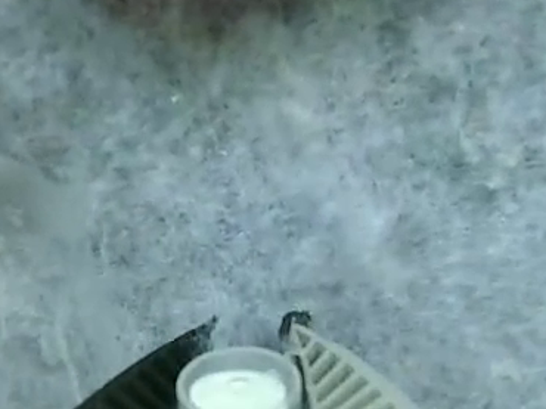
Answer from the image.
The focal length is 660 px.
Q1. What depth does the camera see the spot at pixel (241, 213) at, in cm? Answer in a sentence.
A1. From the viewpoint of this photo, the spot at pixel (241, 213) is 12.2 cm away.

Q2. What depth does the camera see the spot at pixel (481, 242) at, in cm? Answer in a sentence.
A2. From the viewpoint of this photo, the spot at pixel (481, 242) is 12.3 cm away.

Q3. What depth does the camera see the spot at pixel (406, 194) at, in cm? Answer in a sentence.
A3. From the viewpoint of this photo, the spot at pixel (406, 194) is 12.0 cm away.

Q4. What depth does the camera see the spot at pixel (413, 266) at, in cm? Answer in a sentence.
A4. From the viewpoint of this photo, the spot at pixel (413, 266) is 12.4 cm away.

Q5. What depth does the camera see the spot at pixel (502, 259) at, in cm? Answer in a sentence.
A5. From the viewpoint of this photo, the spot at pixel (502, 259) is 12.4 cm away.

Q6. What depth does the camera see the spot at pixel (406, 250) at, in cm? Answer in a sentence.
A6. From the viewpoint of this photo, the spot at pixel (406, 250) is 12.3 cm away.

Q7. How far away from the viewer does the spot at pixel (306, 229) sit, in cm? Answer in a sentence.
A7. The distance between the lens and the spot at pixel (306, 229) is 12.2 cm.

